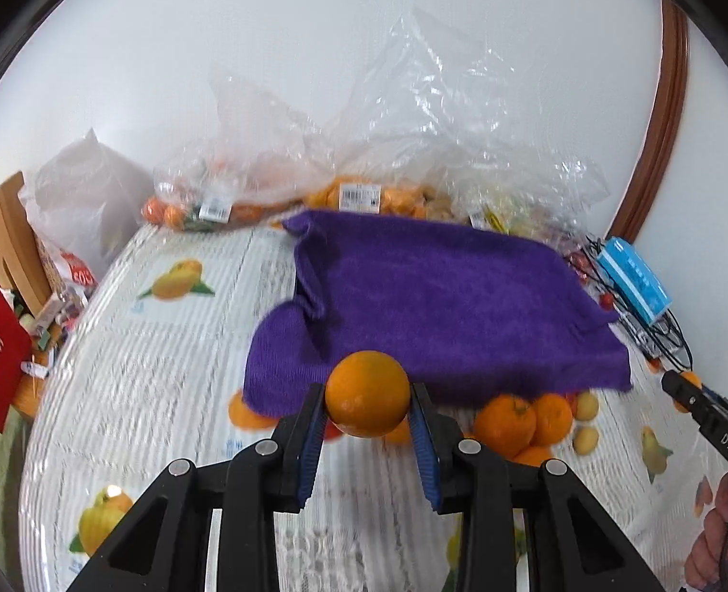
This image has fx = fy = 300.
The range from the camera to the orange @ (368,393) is 10 cm.
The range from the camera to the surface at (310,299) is 22 cm.
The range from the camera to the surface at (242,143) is 26 cm.
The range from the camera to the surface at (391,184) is 36 cm.
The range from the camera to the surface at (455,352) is 23 cm.
